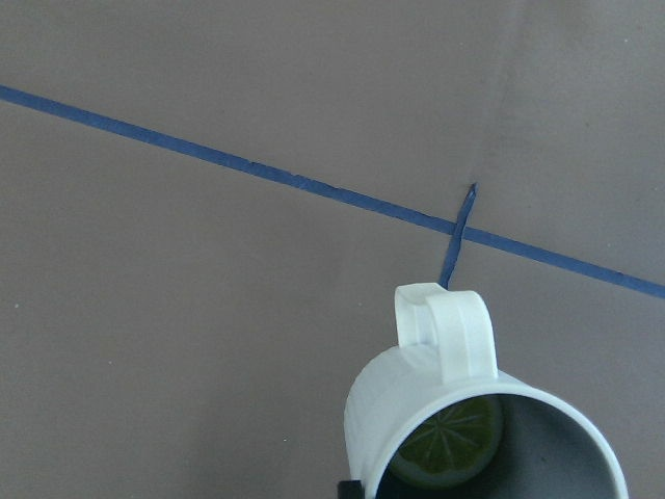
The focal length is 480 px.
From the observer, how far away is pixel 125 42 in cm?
35.4

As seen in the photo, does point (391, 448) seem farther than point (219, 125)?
No

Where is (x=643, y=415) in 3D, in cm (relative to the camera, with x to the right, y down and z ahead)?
(25.2, 13.2, 39.0)

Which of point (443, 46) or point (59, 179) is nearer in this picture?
point (59, 179)

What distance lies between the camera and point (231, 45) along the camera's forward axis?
363mm

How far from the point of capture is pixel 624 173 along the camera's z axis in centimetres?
39.3

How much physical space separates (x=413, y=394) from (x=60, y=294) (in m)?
0.286

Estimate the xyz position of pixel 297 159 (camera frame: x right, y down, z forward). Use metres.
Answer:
(-0.027, -0.070, 0.366)

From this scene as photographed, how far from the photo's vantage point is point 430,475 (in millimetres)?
204

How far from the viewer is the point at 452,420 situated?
0.669 ft

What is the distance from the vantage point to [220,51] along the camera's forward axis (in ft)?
1.186

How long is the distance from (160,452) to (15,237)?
0.185m

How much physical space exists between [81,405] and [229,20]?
11.88 inches

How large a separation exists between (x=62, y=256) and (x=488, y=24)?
36.8cm

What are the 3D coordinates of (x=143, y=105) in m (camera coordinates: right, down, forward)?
(-0.139, -0.108, 0.354)

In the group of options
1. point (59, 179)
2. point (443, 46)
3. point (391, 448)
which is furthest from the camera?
point (443, 46)

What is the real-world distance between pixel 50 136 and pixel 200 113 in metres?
0.107

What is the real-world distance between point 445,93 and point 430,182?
72 mm

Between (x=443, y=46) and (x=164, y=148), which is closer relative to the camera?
(x=164, y=148)

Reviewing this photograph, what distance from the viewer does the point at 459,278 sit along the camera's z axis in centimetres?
37.7

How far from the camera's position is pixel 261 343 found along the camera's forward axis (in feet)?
1.177

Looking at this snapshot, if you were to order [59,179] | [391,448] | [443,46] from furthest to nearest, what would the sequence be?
[443,46] > [59,179] > [391,448]

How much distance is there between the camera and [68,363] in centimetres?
34.3
